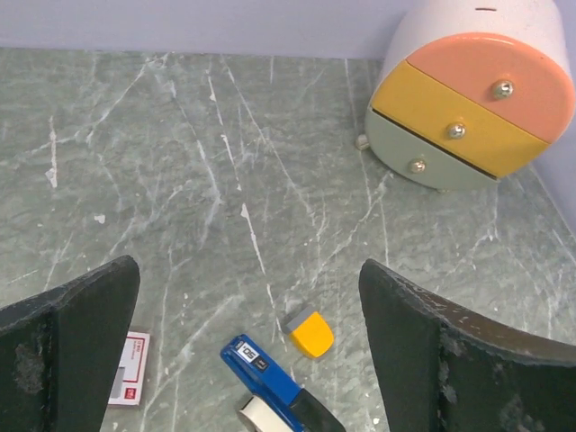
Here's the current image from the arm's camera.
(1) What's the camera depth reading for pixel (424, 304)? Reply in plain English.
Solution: Approximately 9.9 cm.
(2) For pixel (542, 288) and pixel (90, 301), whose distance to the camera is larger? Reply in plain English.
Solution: Pixel (542, 288), by depth.
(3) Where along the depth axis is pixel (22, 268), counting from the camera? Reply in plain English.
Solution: Around 38.9 cm.
